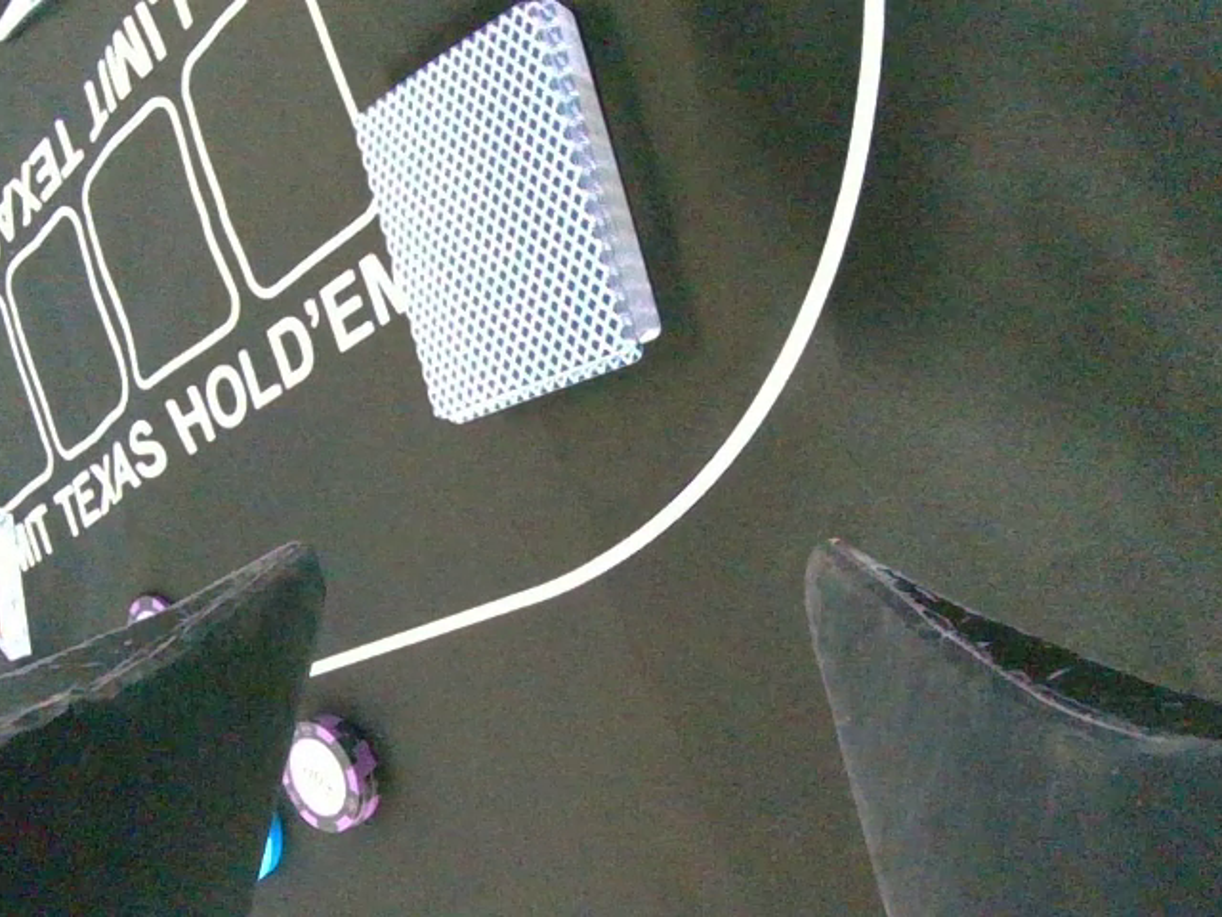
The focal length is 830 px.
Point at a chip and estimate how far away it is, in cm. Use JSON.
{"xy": [329, 774], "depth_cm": 28.1}
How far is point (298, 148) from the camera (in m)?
0.266
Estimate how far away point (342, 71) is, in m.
0.252
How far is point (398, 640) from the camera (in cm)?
26.9
